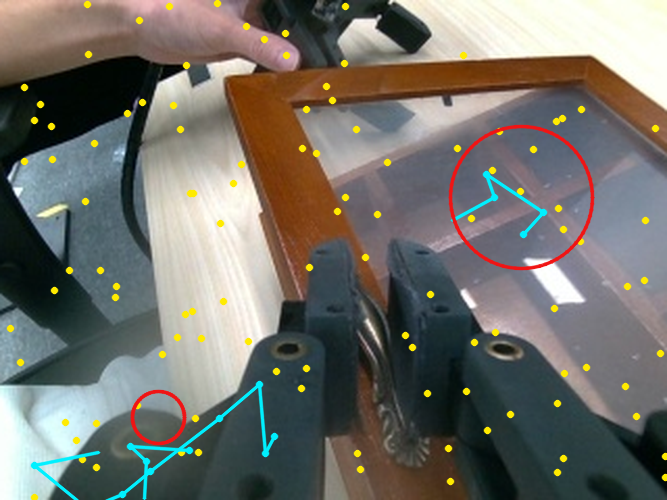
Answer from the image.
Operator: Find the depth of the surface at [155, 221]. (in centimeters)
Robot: Roughly 35.1 cm.
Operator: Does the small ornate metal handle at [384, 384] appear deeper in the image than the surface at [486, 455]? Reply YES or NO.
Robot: YES
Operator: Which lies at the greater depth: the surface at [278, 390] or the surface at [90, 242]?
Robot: That would be the surface at [90, 242].
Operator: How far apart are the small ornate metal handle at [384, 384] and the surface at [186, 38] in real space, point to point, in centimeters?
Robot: Close to 29.1 cm.
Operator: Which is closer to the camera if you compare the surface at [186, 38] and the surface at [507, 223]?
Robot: The surface at [507, 223].
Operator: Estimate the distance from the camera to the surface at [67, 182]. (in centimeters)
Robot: Close to 166.6 cm.
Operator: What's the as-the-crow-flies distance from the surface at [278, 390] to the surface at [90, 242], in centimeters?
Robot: Just about 159.1 cm.
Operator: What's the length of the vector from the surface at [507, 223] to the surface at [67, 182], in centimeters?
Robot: roughly 183.1 cm
